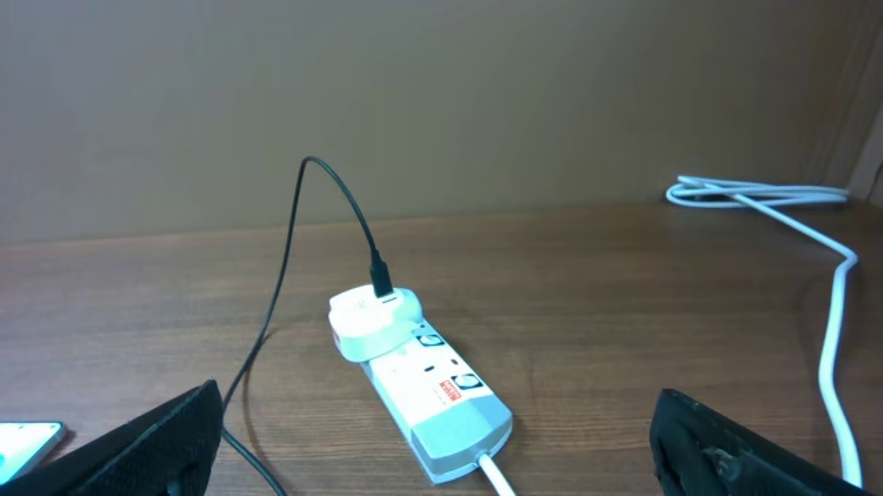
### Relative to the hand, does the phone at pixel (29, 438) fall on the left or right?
left

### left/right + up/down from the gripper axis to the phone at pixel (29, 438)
29.2cm left, then 18.6cm down

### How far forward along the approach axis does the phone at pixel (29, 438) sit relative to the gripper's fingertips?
15.8cm

